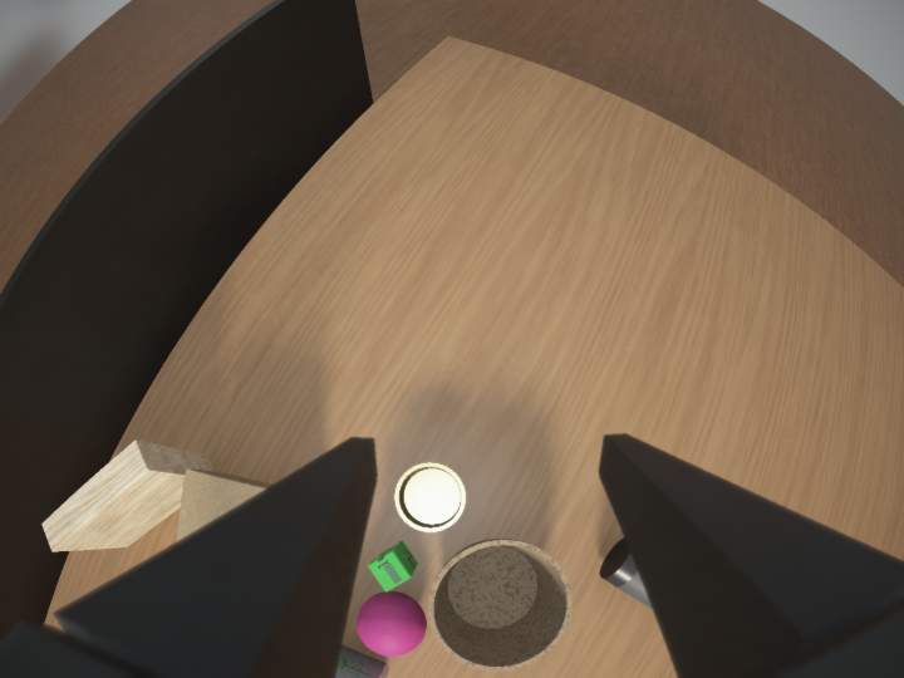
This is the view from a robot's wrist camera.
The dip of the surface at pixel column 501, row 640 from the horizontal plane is 80°.
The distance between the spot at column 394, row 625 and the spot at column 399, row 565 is 0.051 m.
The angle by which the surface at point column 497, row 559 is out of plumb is 90°.
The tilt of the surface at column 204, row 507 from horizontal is 0°.
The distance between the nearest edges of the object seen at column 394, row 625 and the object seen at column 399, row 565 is 0.008 m.
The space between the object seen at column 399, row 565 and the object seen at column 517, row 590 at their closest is 0.017 m.
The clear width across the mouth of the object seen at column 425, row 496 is 0.049 m.
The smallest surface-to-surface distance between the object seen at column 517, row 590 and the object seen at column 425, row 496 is 0.021 m.
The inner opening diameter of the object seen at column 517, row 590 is 0.096 m.
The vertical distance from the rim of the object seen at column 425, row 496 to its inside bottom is 0.037 m.
